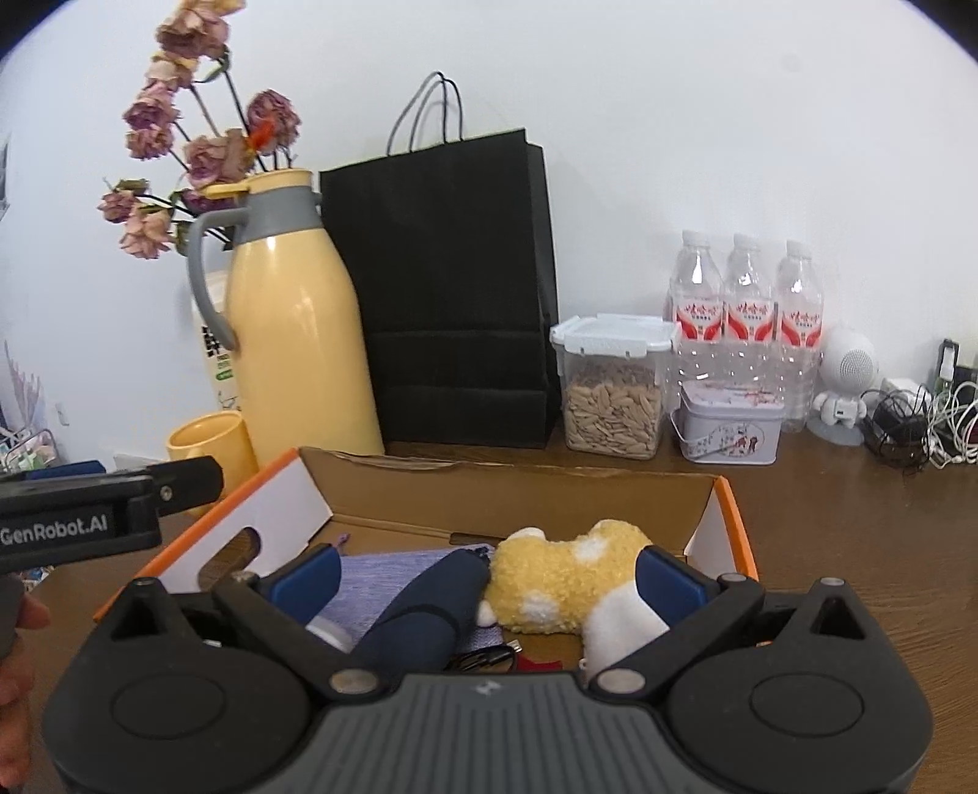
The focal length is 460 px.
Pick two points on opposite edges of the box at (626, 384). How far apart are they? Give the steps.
Actual size ~ 10.3 cm
Opposite edges: (560, 375), (665, 390)
Apparent size = sqrt((665 - 560)**2 + (390 - 375)**2) = 106 px
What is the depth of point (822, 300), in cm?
39.6
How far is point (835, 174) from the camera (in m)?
0.354
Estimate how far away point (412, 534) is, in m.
0.355
